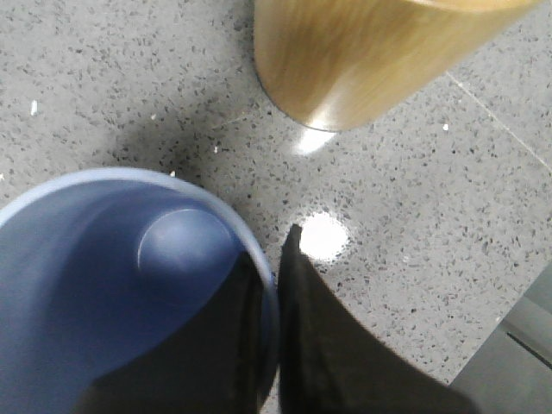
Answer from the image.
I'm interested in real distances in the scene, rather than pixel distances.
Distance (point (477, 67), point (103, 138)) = 19.2 cm
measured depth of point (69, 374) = 12.6 cm
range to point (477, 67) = 22.0 cm
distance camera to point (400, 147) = 21.5 cm
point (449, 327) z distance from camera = 21.4 cm
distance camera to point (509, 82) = 22.1 cm
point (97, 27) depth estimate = 20.8 cm
